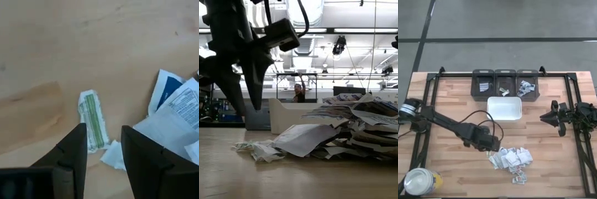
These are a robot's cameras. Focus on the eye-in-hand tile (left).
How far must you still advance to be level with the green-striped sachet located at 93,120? 0.041m
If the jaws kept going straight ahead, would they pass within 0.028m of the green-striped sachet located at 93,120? yes
